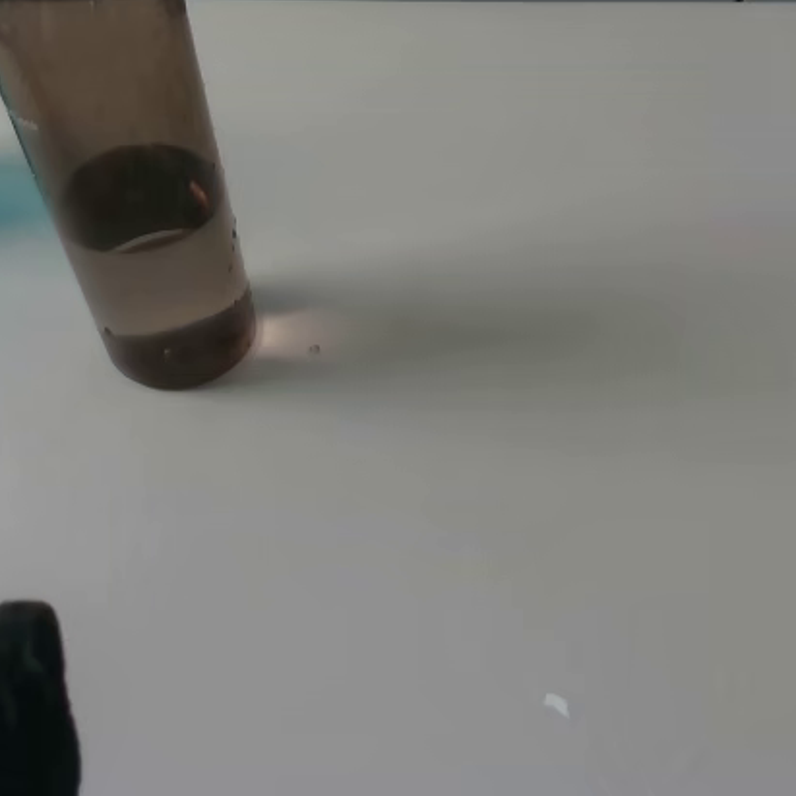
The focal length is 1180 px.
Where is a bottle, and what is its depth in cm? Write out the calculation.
Location: (80, 2)
Edges: (19, 140), (204, 98)
Size in pixels = √((204 - 19)² + (140 - 98)²) = 190 px
Physical size ≈ 5.8 cm
Depth = focal length · physical size / size in pixels = 1180 · 5.8 / 190 = 36.0 cm
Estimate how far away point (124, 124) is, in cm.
36.9
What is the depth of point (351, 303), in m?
0.497
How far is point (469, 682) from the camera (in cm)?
38.6
